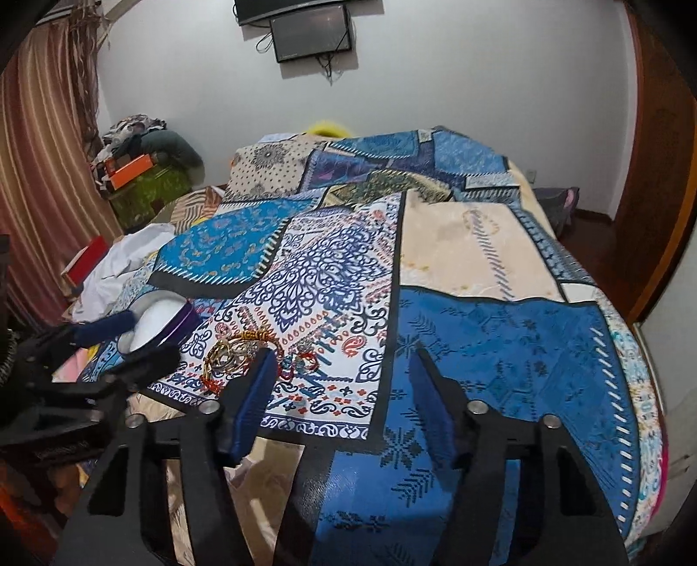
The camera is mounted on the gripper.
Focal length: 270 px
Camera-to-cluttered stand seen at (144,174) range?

1.177 m

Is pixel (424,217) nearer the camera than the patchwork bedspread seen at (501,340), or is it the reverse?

The patchwork bedspread seen at (501,340)

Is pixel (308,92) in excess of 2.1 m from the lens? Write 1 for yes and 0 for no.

0

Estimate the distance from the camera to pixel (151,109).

1.219 m

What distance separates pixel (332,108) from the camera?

1.228 m

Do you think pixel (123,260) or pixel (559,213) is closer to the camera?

Pixel (123,260)

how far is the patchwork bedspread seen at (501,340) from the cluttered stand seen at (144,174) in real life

1.772 m

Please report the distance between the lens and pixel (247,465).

0.102 m

